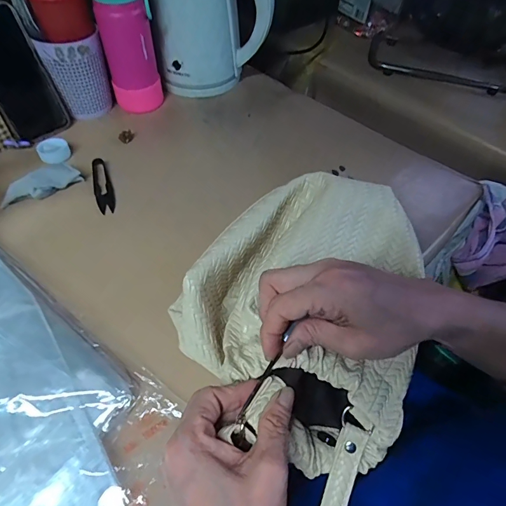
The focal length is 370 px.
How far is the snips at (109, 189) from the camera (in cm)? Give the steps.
Opposite edges: (98, 158), (111, 212)
Real size ≈ 7.6 cm
Size in pixels = √((111 - 98)² + (212 - 158)²) = 56 px
Depth = focal length · real size / size in pixels = 370 · 7.6 / 56 = 50.2 cm
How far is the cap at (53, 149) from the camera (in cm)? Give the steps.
Opposite edges: (36, 151), (71, 151)
Real size ≈ 5.0 cm
Size in pixels = 71 - 36 = 35 px
Depth = focal length · real size / size in pixels = 370 · 5.0 / 35 = 52.9 cm
